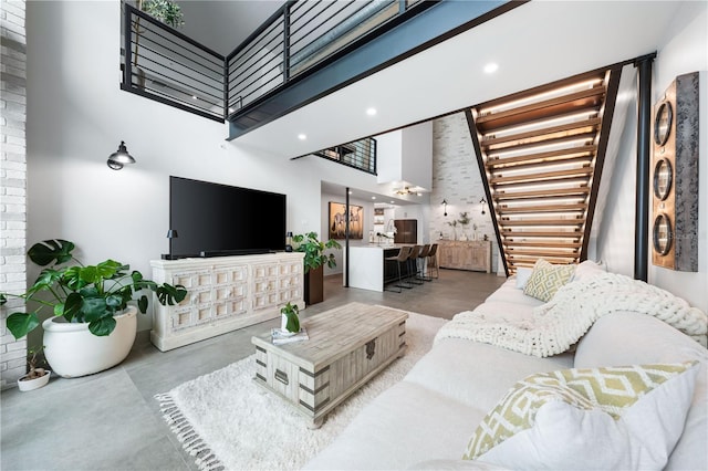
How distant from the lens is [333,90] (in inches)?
93.3

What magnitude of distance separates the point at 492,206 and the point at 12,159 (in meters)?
4.95

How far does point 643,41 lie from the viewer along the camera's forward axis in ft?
5.77

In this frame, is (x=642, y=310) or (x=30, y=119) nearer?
(x=642, y=310)

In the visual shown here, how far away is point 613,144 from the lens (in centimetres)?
282

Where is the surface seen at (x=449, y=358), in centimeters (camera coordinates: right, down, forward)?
(53, 68, 141)

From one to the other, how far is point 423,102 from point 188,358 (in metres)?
3.39

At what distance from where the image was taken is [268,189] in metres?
4.17

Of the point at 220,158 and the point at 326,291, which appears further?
the point at 326,291

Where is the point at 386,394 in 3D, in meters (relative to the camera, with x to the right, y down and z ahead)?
(0.15, 0.71, 1.15)

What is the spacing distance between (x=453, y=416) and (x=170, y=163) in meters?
3.71

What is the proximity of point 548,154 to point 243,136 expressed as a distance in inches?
151

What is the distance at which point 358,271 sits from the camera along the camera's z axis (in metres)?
5.61

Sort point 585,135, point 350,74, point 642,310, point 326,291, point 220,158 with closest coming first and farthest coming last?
point 642,310, point 350,74, point 585,135, point 220,158, point 326,291

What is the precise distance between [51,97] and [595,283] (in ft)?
15.3

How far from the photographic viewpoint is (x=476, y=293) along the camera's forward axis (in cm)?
512

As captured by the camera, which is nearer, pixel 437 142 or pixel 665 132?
pixel 665 132

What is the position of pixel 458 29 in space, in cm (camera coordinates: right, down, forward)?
(68, -134, 166)

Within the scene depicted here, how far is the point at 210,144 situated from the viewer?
346 centimetres

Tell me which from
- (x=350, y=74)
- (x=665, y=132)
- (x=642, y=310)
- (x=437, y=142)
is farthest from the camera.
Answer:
(x=437, y=142)

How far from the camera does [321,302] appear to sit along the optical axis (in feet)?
14.5

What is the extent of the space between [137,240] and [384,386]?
9.86 ft

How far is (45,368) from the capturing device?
2178mm
